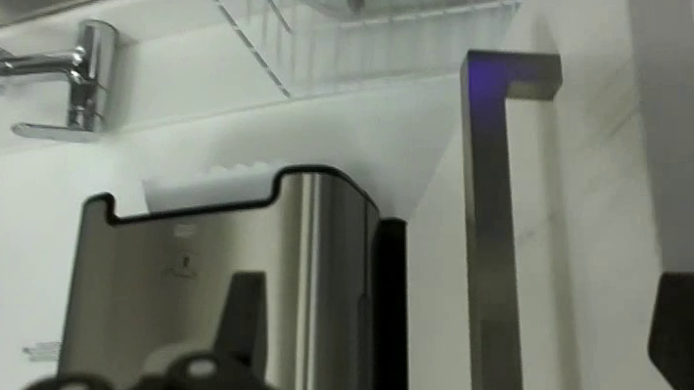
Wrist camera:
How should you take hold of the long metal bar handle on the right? Grip around its long straight bar
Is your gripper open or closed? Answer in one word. Open
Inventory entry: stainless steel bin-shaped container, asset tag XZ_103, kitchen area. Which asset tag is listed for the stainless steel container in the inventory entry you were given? XZ_103
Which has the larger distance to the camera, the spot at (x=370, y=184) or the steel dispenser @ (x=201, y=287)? The spot at (x=370, y=184)
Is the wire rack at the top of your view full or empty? The part of the wire rack in view looks mostly empty.
